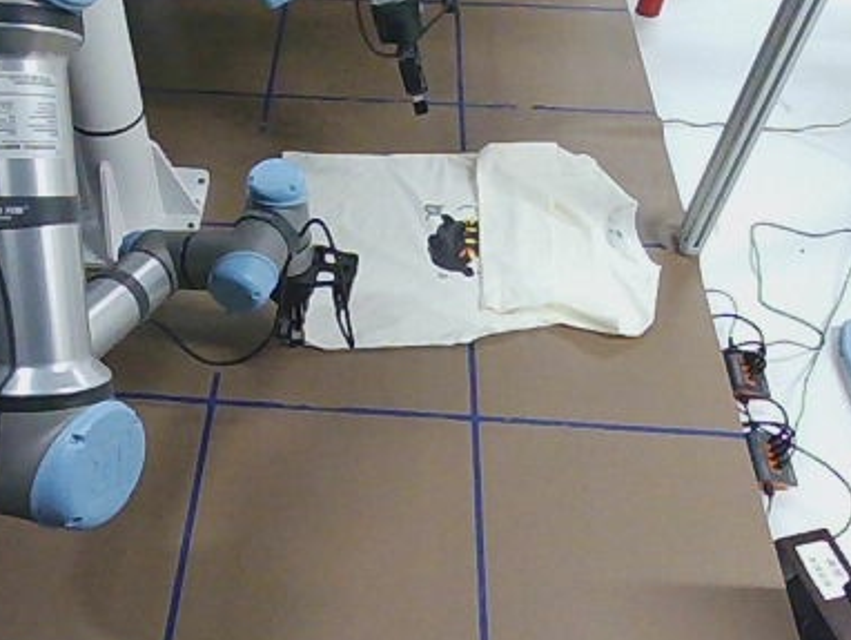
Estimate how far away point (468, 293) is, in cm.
137.6
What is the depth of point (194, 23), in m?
1.861
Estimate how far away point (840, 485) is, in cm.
125.5
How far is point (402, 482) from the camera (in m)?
1.171
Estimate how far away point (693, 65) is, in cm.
196.4
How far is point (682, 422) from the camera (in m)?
1.231
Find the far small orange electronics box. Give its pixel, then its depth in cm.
(745, 366), 138.3 cm
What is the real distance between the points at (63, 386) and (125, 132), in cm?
75.6
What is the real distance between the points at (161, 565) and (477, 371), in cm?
56.6
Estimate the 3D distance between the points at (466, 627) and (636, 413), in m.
0.444
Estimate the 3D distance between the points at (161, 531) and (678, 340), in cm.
86.4
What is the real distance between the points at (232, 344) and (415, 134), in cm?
64.0
